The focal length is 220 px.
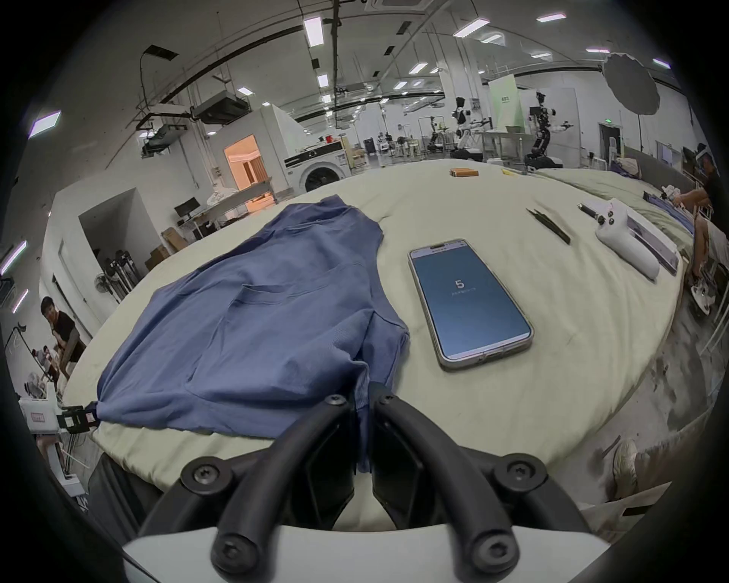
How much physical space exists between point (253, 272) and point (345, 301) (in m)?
0.210

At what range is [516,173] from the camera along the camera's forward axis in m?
0.522

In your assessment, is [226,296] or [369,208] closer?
[226,296]

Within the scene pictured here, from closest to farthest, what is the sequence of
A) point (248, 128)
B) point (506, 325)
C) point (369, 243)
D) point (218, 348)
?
point (506, 325), point (218, 348), point (369, 243), point (248, 128)

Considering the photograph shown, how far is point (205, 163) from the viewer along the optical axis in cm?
461.1

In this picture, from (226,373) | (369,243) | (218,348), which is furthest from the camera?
(369,243)

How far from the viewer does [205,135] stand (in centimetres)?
436.4

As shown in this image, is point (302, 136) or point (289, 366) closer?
point (289, 366)

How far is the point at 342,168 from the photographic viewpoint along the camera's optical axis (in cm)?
188.8

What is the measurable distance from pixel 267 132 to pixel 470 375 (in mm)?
7604

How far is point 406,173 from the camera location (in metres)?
0.752

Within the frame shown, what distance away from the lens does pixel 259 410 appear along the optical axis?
0.112m

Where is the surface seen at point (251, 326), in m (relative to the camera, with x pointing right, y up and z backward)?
(-0.125, -0.038, -0.216)

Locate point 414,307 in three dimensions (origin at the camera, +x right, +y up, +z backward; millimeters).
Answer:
(45, -14, -189)

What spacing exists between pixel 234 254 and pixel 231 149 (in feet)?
25.093

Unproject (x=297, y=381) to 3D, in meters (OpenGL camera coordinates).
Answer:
(-0.038, -0.050, -0.110)

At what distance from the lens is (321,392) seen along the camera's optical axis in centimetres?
10.7

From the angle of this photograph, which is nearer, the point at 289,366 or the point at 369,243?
the point at 289,366

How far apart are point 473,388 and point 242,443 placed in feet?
0.503

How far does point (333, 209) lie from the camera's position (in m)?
0.436

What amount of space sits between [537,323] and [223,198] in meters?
2.694

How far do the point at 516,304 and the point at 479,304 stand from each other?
1.30 inches

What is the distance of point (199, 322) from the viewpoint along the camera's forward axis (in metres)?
0.269
